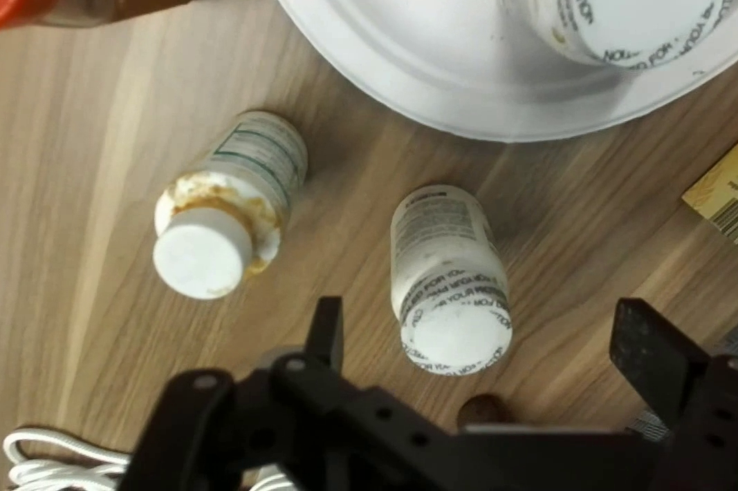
<question>which direction does the round white tray at x=432, y=50 need to be dragged to reach the white bottle at x=223, y=206, right or left?</question>
<answer>left</answer>
<question>To place the white label at x=263, y=146 at the round white tray at x=432, y=50, which direction across the image would it travel, left or right?</question>
<answer>right</answer>
<question>Suppose the fingers open to 8.6 centimetres. Is the white bottle at x=223, y=206 narrow enough to slip between them?</question>
<answer>yes</answer>
<question>in the photo, does the round white tray at x=432, y=50 have to go down or up to get to the white bottle at x=223, y=206?</question>
<answer>down</answer>
